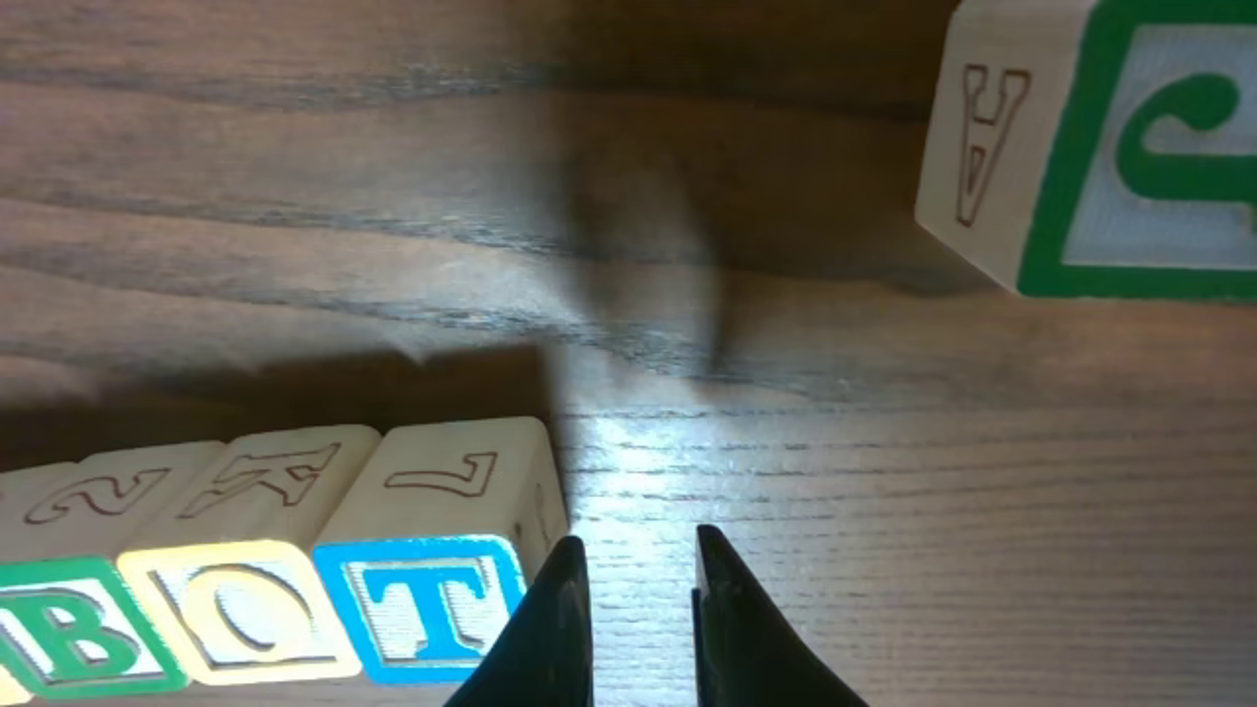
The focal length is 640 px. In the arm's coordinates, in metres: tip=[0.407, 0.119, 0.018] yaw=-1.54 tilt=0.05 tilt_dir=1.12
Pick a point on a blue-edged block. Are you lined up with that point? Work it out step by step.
Blue-edged block: pixel (425, 592)
Going straight down, the gripper lands at: (628, 479)
Error right in the image ~ -0.029 m
Error up in the image ~ 0.001 m
Image right, in the arm's axes = (cos(yaw), sin(yaw)) = (cos(-1.54), sin(-1.54)) = (0.031, -1.000)
Image up, in the arm's axes = (-sin(yaw), cos(yaw)) = (1.000, 0.031)
Move = error right * image right + error up * image up = -0.029 * (0.031, -1.000) + 0.001 * (1.000, 0.031) = (0.000, 0.029) m
Target = tip + move = (0.407, 0.119) + (0.000, 0.029) = (0.407, 0.148) m
Length of the move = sqrt(0.000**2 + 0.029**2) = 0.029 m
Lined up (within 0.02 m)? 0.029 >= 0.02, so no
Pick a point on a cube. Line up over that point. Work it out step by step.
Cube: pixel (446, 527)
Going straight down, the gripper lands at: (628, 479)
Error right in the image ~ -0.025 m
Error up in the image ~ 0.012 m, after correcting for the viewing angle (in raw pixels, the point is below the landing spot)
Image right, in the arm's axes = (cos(yaw), sin(yaw)) = (cos(-1.54), sin(-1.54)) = (0.031, -1.000)
Image up, in the arm's axes = (-sin(yaw), cos(yaw)) = (1.000, 0.031)
Move = error right * image right + error up * image up = -0.025 * (0.031, -1.000) + 0.012 * (1.000, 0.031) = (0.011, 0.025) m
Target = tip + move = (0.407, 0.119) + (0.011, 0.025) = (0.418, 0.144) m
Length of the move = sqrt(0.011**2 + 0.025**2) = 0.027 m
Lined up before moving (within 0.02 m)? 0.027 >= 0.02, so no
